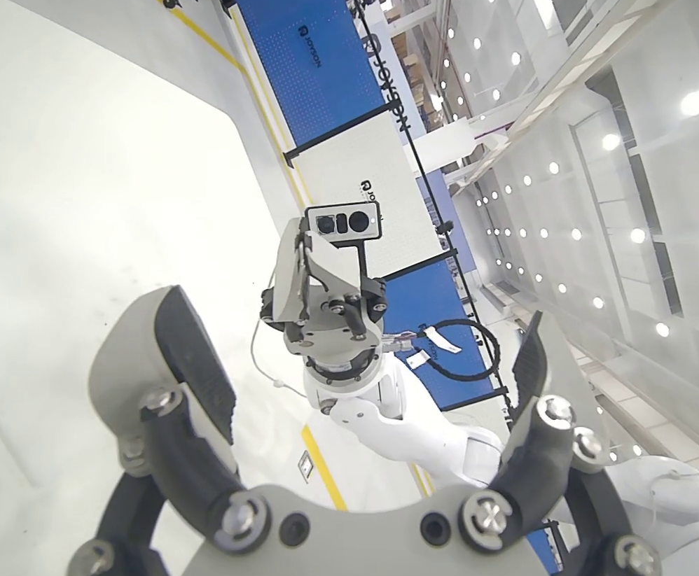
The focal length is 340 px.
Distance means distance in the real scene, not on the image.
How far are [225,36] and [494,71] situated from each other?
5.877 m

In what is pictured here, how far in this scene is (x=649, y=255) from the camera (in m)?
4.980

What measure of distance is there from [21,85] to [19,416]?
0.283 meters

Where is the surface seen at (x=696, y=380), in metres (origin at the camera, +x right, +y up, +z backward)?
(5.825, -1.549, -4.875)

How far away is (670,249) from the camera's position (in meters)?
4.834

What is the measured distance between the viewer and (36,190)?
0.925ft

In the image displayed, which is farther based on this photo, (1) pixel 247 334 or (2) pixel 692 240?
(2) pixel 692 240

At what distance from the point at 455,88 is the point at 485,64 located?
0.752m

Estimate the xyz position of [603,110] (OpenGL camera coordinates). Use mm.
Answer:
(4055, 2864, -4964)

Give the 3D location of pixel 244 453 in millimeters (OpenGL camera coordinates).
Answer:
(-133, -208, -419)

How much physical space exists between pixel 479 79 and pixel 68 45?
8.427 m

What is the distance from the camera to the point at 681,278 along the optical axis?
187.72 inches

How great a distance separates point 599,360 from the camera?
6137 mm

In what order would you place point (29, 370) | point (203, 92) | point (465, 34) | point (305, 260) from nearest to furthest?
1. point (305, 260)
2. point (29, 370)
3. point (203, 92)
4. point (465, 34)

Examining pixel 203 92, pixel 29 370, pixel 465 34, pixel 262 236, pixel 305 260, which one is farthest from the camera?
pixel 465 34

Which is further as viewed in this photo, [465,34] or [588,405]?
[465,34]

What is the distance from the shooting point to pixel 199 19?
240.6 cm

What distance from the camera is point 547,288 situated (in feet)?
23.839

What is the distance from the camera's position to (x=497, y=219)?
730.4cm

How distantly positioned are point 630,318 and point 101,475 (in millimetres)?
7551

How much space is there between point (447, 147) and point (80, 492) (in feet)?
23.197

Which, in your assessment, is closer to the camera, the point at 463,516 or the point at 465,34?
the point at 463,516

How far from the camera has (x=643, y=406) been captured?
518.6 cm
